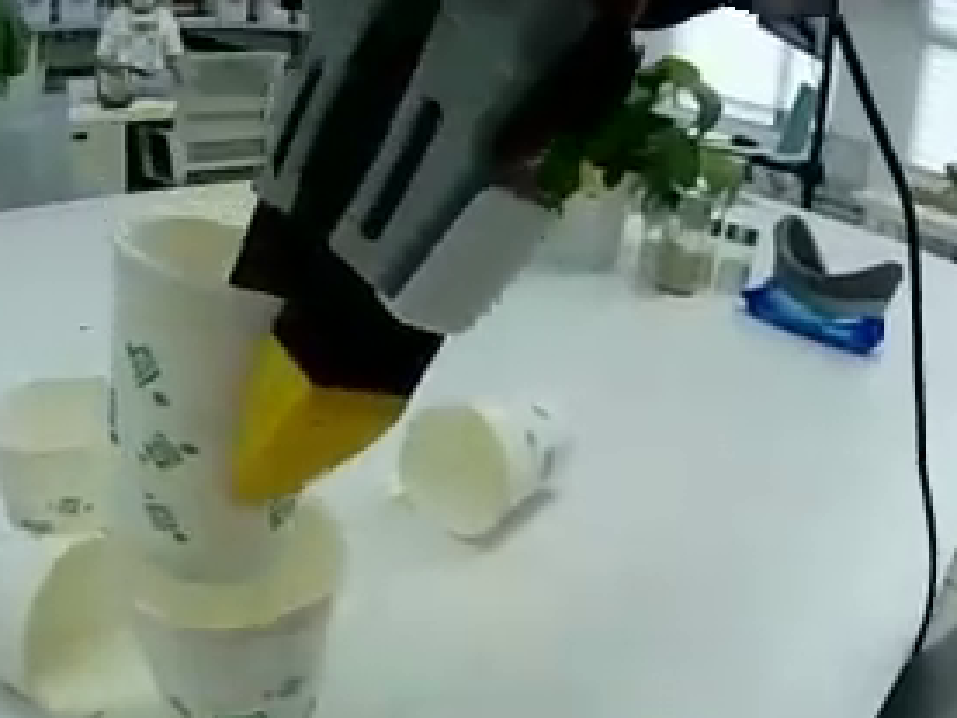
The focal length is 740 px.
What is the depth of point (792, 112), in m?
2.10
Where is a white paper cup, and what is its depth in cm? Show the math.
Location: (480, 463)
Edge pixels: (400, 471), (553, 471)
Apparent size = 553 - 400 = 153 px
Actual size: about 8.3 cm
Distance = focal length * actual size / apparent size = 740 * 8.3 / 153 = 40.1 cm
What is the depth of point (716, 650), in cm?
31.8
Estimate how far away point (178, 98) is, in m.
2.71
